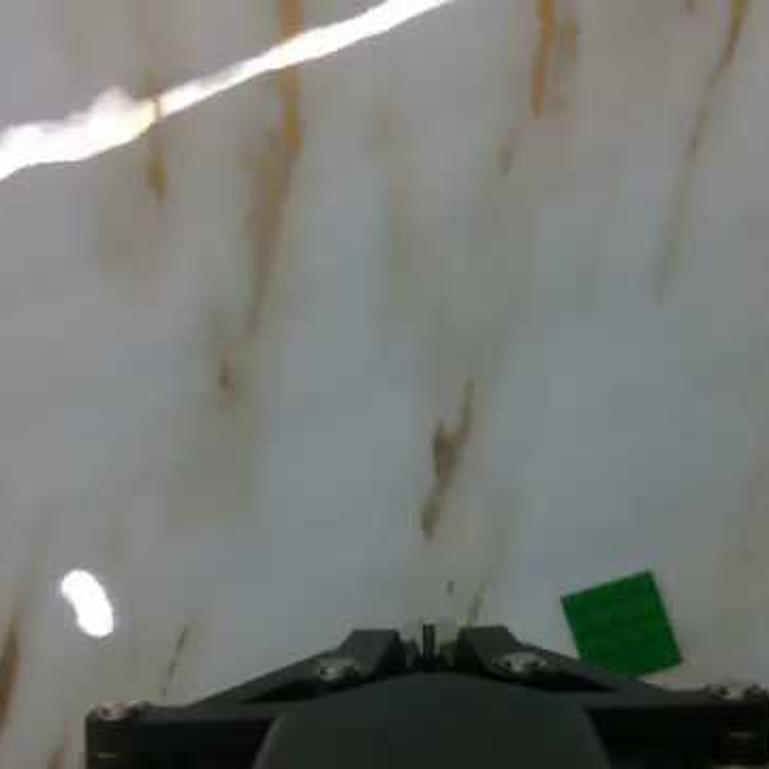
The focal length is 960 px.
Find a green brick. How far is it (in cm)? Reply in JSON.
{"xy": [618, 618], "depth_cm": 32.6}
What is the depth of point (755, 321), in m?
0.323
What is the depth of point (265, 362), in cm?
33.7
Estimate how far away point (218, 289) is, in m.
0.337
